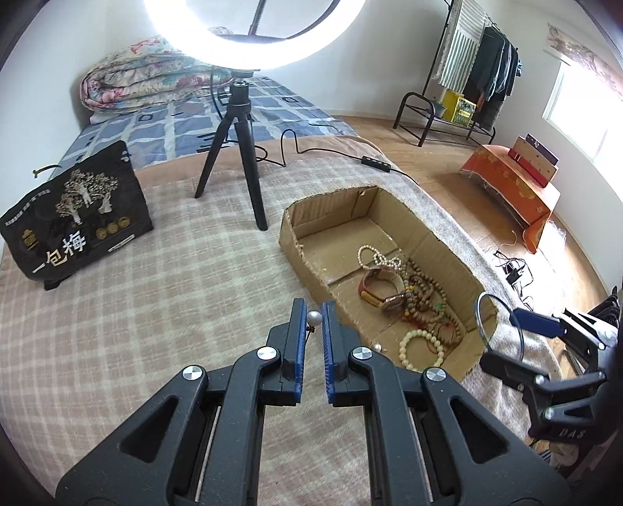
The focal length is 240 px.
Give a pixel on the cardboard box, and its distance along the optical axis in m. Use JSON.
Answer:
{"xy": [290, 234], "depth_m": 0.257}

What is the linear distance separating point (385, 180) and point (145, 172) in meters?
0.503

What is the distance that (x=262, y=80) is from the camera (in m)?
1.120

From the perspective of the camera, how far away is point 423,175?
1.303m

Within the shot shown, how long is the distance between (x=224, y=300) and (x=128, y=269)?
14.7cm

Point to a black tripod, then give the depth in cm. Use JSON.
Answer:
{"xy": [241, 129], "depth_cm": 27.1}

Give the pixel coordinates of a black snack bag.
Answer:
(74, 210)

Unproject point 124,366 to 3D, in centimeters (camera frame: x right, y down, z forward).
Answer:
(-20.1, 12.9, 17.2)

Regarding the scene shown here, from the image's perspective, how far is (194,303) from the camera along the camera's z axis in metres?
0.243

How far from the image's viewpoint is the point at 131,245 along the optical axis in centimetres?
27.4

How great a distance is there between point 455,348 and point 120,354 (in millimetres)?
398

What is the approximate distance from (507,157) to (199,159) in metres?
1.926

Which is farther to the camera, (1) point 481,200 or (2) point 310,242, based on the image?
(1) point 481,200

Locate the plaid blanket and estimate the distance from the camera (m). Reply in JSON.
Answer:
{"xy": [175, 280], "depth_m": 0.256}

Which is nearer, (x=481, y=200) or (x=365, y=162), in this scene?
(x=365, y=162)

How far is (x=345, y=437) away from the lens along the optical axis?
17.5 centimetres

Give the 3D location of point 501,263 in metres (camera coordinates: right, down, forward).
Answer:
(0.927, 0.087, 0.903)

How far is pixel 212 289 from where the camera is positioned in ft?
0.853

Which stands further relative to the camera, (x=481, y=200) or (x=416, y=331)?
(x=481, y=200)

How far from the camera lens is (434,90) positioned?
1.617 m

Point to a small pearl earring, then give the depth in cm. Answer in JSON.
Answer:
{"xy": [314, 318], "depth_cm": 11.6}

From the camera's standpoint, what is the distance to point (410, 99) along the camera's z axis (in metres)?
1.681
